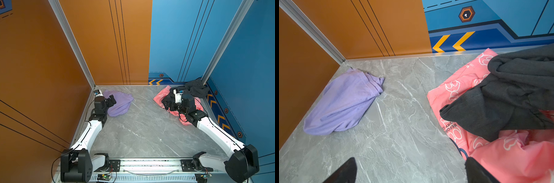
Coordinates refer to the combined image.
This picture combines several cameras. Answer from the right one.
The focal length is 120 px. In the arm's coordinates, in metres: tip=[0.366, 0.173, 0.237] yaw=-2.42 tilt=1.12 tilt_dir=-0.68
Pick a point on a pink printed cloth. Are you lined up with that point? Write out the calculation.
Pink printed cloth: at (517, 166)
Spot straight below the gripper: (442, 177)
Error right in the picture ≈ 0.109 m
Error up in the picture ≈ 0.003 m
Picture right, in the arm's axes = (cos(yaw), sin(yaw)) = (cos(-2.42), sin(-2.42)) = (-0.751, -0.661)
Picture up, in the arm's axes = (-sin(yaw), cos(yaw)) = (0.661, -0.751)
Move = error right · picture right + error up · picture up = 0.109 · (-0.751, -0.661) + 0.003 · (0.661, -0.751) = (-0.080, -0.074) m
New position = tip + move = (0.366, 0.173) + (-0.080, -0.074) = (0.286, 0.099) m
Distance to move = √((-0.080)² + (-0.074)²) = 0.109 m
Lined up (within 0.02 m)? 0.109 ≥ 0.02, so no
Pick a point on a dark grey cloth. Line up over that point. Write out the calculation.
Dark grey cloth: at (517, 90)
Spot straight below the gripper: (442, 177)
Error right in the picture ≈ 0.172 m
Error up in the picture ≈ 0.122 m
Picture right, in the arm's axes = (cos(yaw), sin(yaw)) = (cos(-2.42), sin(-2.42)) = (-0.751, -0.661)
Picture up, in the arm's axes = (-sin(yaw), cos(yaw)) = (0.661, -0.751)
Move = error right · picture right + error up · picture up = 0.172 · (-0.751, -0.661) + 0.122 · (0.661, -0.751) = (-0.049, -0.205) m
New position = tip + move = (0.366, 0.173) + (-0.049, -0.205) = (0.317, -0.032) m
Distance to move = √((-0.049)² + (-0.205)²) = 0.211 m
Already lined up (within 0.02 m)? 0.211 ≥ 0.02, so no
